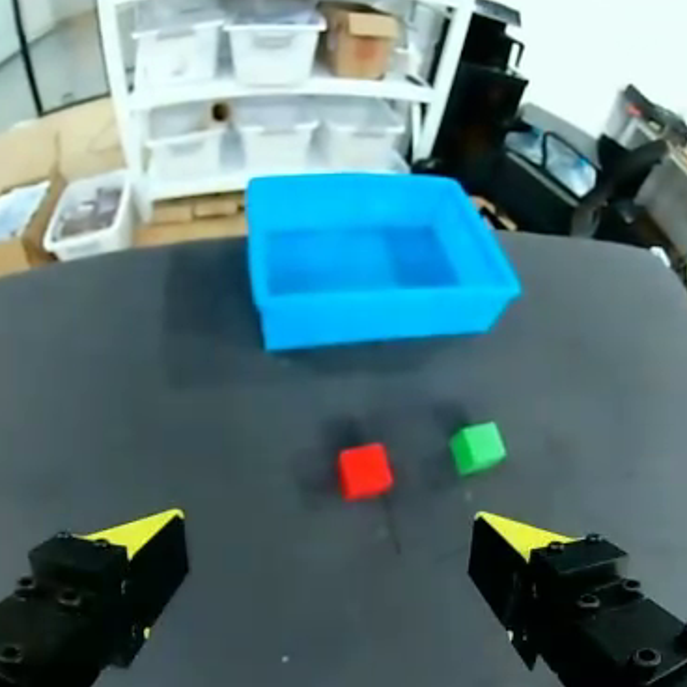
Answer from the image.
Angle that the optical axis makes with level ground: 56°
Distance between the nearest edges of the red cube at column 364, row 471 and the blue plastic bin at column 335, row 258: 0.097 metres
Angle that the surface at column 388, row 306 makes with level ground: 85°
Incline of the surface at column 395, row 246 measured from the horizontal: 2°
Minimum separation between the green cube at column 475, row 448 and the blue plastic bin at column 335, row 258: 0.094 metres
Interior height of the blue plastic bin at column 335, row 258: 0.070 metres
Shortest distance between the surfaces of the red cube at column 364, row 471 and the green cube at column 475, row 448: 0.064 metres
